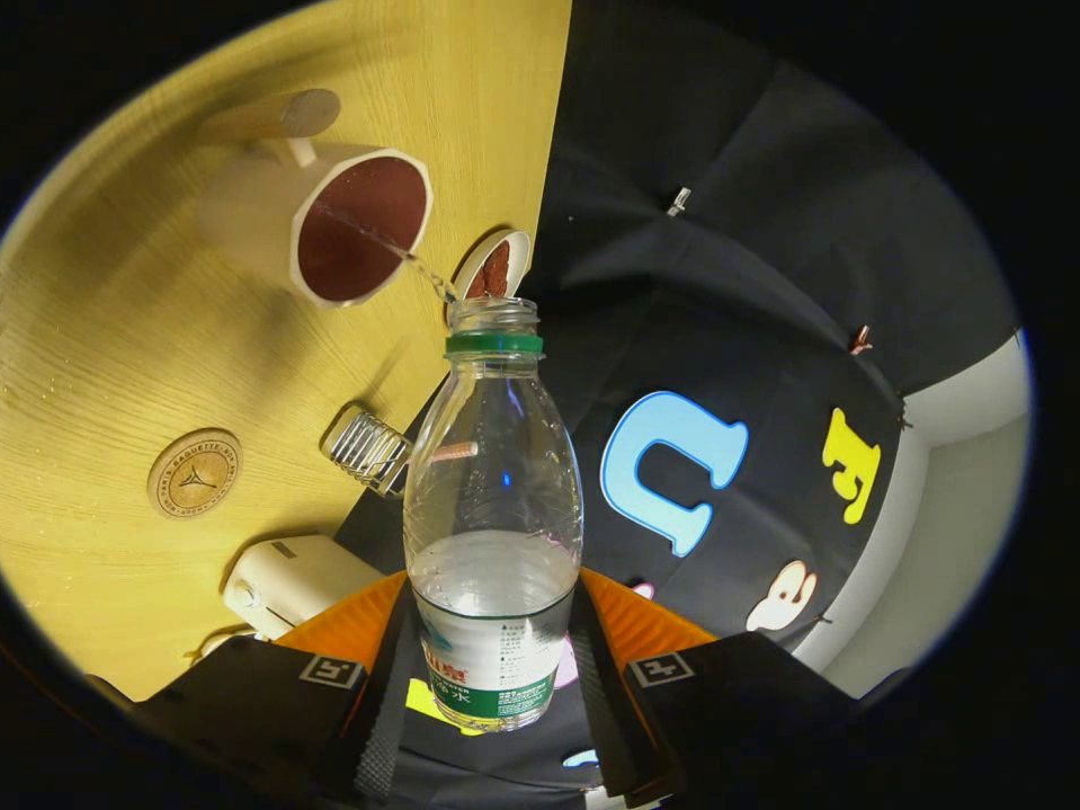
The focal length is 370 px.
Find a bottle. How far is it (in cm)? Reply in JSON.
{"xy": [494, 487], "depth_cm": 9.9}
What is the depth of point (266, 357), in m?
0.263
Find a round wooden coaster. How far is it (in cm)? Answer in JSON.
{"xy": [195, 468], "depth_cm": 22.7}
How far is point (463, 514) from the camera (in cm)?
9.9
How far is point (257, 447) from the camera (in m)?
0.308
